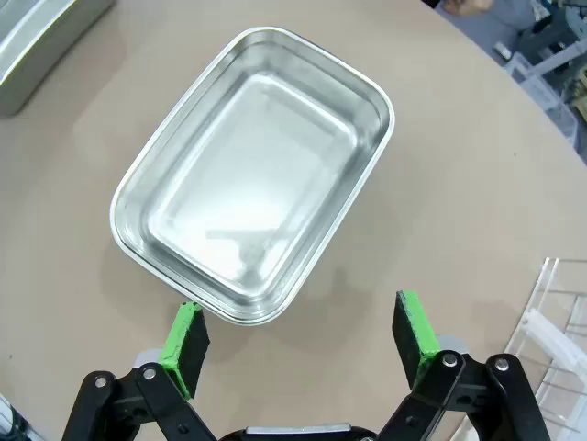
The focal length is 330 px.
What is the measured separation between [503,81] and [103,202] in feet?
1.388

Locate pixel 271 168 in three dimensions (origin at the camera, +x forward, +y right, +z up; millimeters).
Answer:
(258, -17, 45)

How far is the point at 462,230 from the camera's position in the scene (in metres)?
0.278

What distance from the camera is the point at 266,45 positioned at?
0.229 meters

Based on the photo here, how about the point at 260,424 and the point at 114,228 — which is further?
the point at 260,424

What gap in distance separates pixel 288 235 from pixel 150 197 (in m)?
0.111

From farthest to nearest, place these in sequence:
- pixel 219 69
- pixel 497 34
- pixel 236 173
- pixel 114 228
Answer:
pixel 497 34
pixel 236 173
pixel 219 69
pixel 114 228

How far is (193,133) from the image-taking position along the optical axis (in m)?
0.252

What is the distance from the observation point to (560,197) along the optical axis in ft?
0.992

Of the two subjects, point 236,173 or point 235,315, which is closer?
point 235,315

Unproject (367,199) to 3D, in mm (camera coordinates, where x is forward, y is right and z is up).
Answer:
(267, 60, 22)

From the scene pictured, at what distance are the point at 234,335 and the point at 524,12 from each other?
2558 mm

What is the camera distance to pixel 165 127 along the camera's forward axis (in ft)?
0.646

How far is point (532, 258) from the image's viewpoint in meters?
0.289

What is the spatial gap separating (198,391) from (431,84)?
343 millimetres

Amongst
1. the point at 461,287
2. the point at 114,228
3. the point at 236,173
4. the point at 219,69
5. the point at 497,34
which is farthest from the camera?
the point at 497,34

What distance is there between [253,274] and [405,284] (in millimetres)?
125

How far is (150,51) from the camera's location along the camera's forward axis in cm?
25.1

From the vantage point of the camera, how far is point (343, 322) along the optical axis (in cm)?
25.6

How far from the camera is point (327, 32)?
275 millimetres

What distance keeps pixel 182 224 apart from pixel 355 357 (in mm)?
172

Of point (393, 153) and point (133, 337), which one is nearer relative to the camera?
point (133, 337)

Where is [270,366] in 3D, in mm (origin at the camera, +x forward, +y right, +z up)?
(245, -18, -108)
